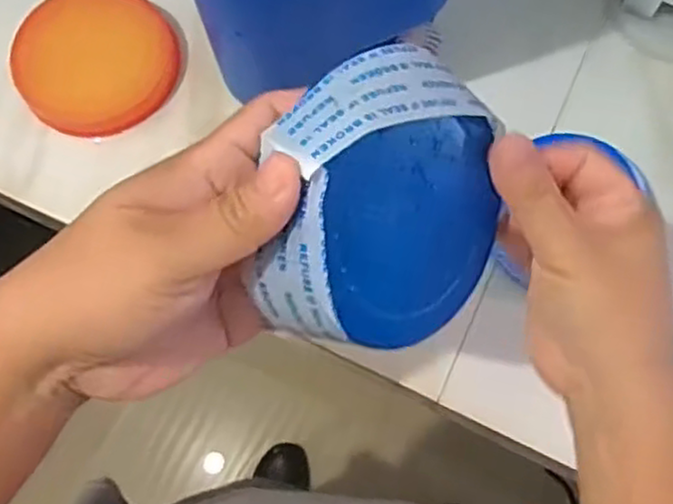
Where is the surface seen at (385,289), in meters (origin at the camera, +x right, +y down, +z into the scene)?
(0.021, 0.015, 0.295)

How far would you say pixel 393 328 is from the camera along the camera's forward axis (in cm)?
30.1

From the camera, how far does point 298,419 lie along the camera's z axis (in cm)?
174.5

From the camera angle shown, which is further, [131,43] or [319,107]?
[131,43]

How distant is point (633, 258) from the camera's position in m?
0.318

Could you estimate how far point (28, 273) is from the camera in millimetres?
269

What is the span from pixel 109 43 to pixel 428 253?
33.6cm

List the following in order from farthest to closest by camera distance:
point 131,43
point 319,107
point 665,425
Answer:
1. point 131,43
2. point 665,425
3. point 319,107

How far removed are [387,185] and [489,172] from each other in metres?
0.063

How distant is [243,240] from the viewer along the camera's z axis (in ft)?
0.839

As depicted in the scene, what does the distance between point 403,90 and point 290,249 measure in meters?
0.074

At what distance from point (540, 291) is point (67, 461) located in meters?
1.615

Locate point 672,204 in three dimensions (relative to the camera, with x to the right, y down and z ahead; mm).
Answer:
(251, -36, 518)

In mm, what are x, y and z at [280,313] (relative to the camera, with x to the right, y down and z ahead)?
(-21, 24, 290)

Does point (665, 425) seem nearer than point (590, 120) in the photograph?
Yes

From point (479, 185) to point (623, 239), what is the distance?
0.231 ft

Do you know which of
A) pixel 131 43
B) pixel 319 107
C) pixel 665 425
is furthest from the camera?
pixel 131 43

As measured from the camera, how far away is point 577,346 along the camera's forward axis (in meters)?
0.325

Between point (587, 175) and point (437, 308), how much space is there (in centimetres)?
10.3

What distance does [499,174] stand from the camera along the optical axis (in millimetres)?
321

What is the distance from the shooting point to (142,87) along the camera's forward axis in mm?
540

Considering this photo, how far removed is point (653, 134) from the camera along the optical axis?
0.541m
